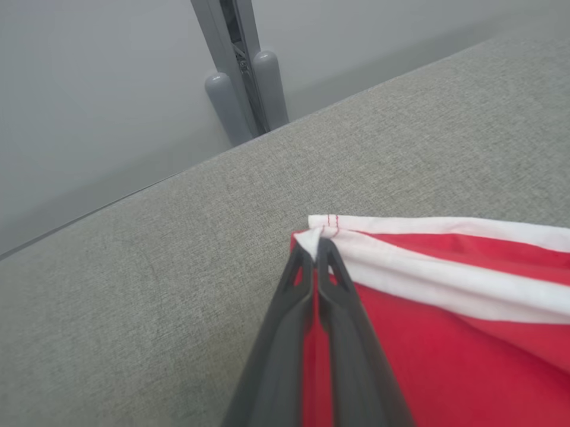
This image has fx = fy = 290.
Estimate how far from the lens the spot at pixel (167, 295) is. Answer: Maybe 17.3 cm.
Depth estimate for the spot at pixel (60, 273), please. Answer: 19.4 cm from the camera.
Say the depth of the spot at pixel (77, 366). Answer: The camera is 16.1 cm from the spot at pixel (77, 366).
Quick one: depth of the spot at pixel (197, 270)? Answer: Around 17.7 cm.
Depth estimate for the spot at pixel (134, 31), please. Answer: 33.9 cm.
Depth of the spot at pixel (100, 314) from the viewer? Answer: I'd say 17.4 cm.
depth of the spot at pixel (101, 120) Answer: It's roughly 41.3 cm from the lens.
